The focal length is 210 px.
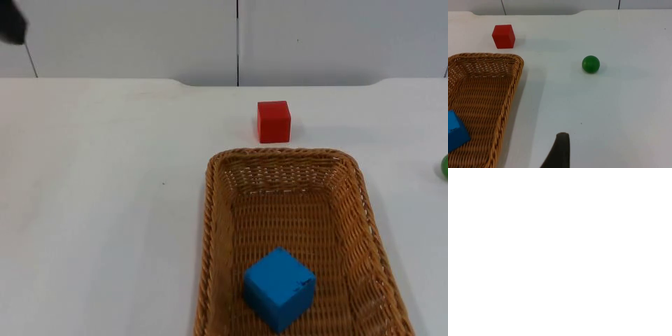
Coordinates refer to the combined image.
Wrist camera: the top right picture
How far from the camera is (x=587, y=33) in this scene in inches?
25.46

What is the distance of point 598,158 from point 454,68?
390 millimetres

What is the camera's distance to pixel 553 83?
52.8 centimetres

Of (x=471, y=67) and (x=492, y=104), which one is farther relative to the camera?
(x=471, y=67)

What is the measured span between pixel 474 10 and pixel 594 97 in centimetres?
58.2

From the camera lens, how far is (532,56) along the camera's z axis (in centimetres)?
59.9

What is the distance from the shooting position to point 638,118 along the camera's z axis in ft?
1.462

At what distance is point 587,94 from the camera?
19.54 inches

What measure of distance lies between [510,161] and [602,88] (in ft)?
0.847

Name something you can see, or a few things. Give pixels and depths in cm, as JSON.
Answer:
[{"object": "green ball", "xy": [591, 64], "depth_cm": 51.4}]

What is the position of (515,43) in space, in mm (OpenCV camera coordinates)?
(-133, -140, 644)

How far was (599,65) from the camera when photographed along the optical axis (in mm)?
556

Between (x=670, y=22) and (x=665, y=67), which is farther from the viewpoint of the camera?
(x=670, y=22)

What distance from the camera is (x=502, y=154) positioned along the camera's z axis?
41.7cm

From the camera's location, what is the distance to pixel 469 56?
20.16 inches

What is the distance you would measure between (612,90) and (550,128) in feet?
0.559

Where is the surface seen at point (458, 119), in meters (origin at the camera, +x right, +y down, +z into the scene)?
(-0.192, 0.057, 0.409)

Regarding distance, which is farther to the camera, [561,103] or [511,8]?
[511,8]
